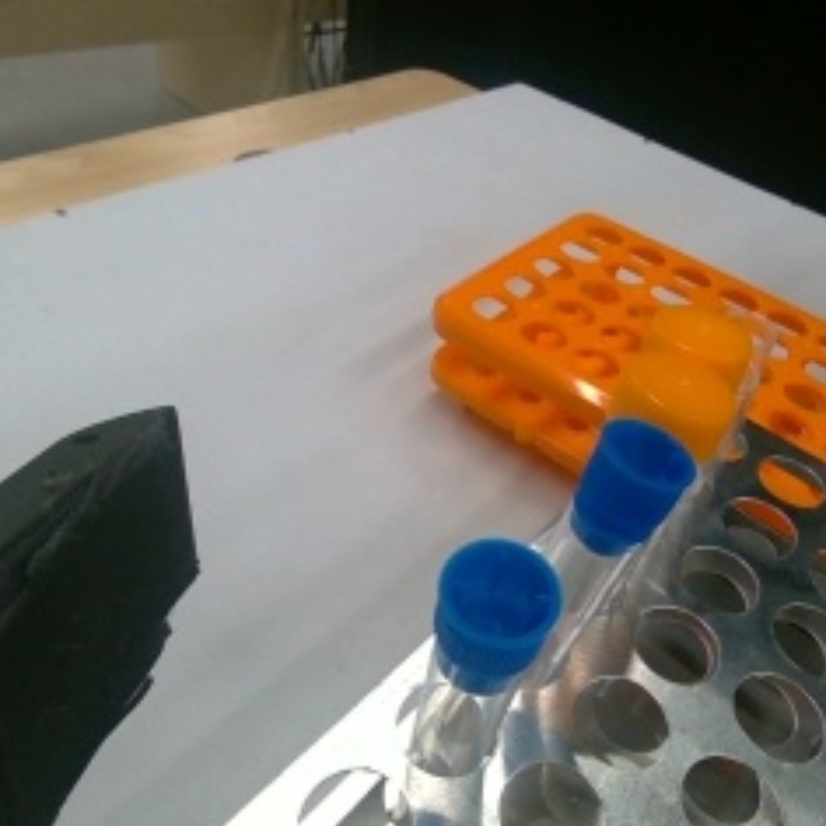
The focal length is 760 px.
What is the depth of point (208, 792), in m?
0.190
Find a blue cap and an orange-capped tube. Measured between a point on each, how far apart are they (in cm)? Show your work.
Blue cap: at (638, 470), depth: about 12.3 cm
Orange-capped tube: at (670, 393), depth: about 13.2 cm
Gap in the image plane: about 1.5 cm
Depth gap = 13.2 - 12.3 = 0.9 cm
Straight-line distance = sqrt(gap in the image plane^2 + depth gap^2) = sqrt(1.5^2 + 0.9^2) = 1.7 cm
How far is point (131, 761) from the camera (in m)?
0.192
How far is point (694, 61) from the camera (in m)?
1.161
